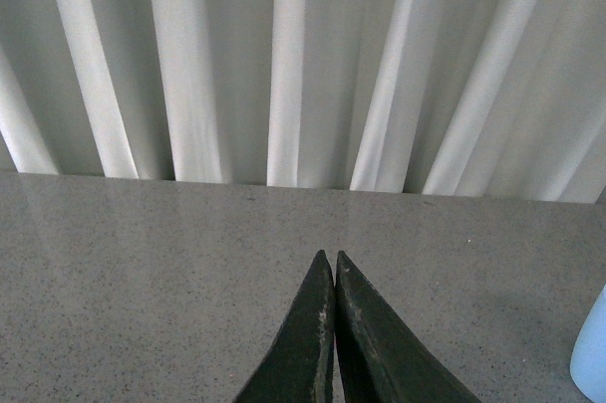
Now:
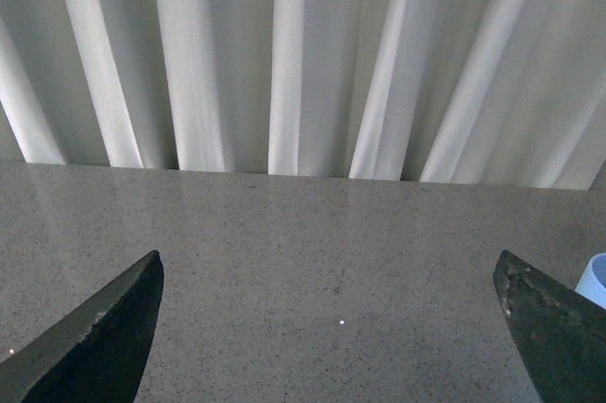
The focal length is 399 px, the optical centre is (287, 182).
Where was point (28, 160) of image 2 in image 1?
[20, 170]
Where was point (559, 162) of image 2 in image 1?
[565, 175]
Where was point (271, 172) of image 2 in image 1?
[270, 184]
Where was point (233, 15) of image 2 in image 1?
[232, 23]
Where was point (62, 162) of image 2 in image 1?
[54, 172]
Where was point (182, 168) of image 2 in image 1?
[179, 179]
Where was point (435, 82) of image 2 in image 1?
[438, 92]
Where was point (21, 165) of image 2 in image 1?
[13, 175]
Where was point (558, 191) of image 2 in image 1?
[564, 205]
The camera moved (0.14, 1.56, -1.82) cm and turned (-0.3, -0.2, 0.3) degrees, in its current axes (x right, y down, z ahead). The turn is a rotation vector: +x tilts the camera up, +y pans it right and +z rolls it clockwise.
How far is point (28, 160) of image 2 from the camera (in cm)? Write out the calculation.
Match in image 1: (20, 170)
Lens distortion: small
Corrected for the turn = (20, 170) rotated by (0.3, 0.2, -0.3) degrees = (22, 169)
Parallax in y = 169 - 160 = 9 px, too small to triangulate
Depth by eye ~ 69.6 cm
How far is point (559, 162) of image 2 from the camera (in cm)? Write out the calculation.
Match in image 1: (565, 175)
Lens distortion: small
Corrected for the turn = (565, 175) rotated by (0.3, 0.2, -0.3) degrees = (567, 171)
Parallax in y = 171 - 162 = 9 px, too small to triangulate
Depth by eye ~ 63.6 cm
